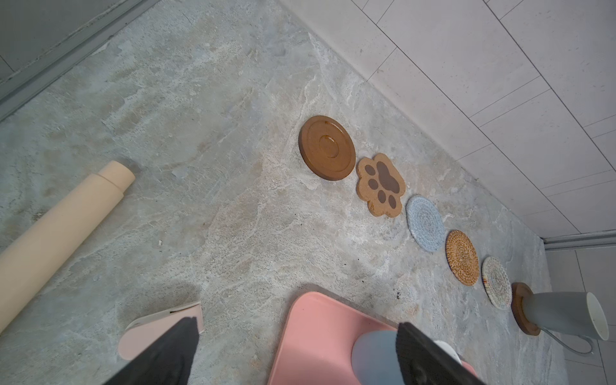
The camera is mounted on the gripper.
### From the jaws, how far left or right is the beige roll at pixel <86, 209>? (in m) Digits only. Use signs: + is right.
-0.188

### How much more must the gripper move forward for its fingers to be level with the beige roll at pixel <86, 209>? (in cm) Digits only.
10.4

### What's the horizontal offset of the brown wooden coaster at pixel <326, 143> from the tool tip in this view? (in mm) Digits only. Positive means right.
44

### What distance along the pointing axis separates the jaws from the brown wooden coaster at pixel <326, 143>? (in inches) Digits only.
12.1

